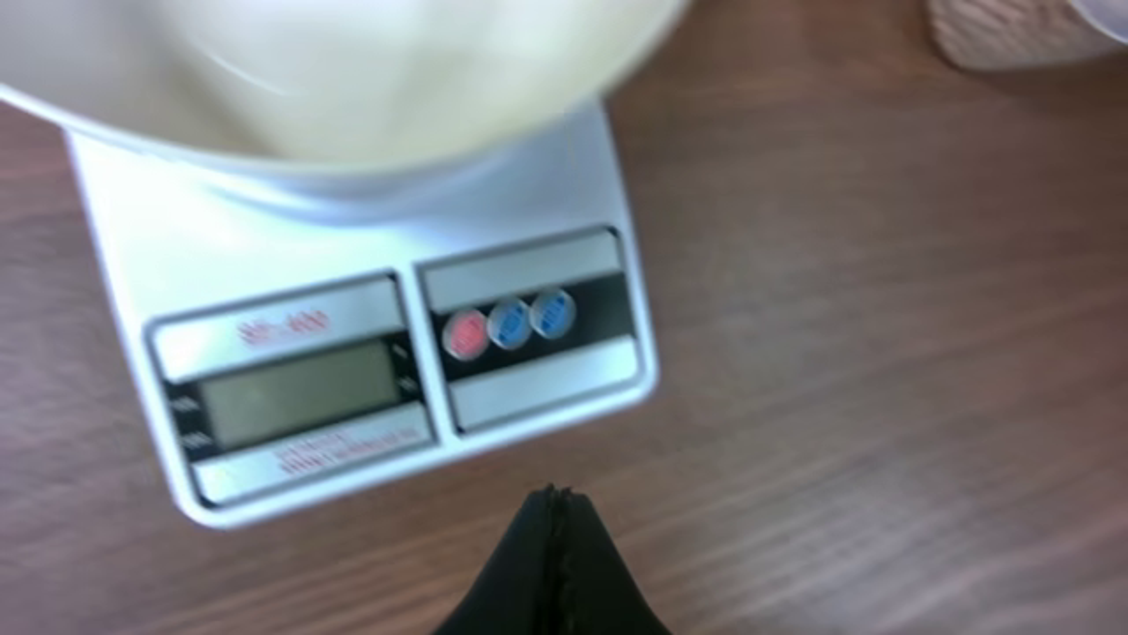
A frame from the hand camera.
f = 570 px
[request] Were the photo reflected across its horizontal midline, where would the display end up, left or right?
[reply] Left
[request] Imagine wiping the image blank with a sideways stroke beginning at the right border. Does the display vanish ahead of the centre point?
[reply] No
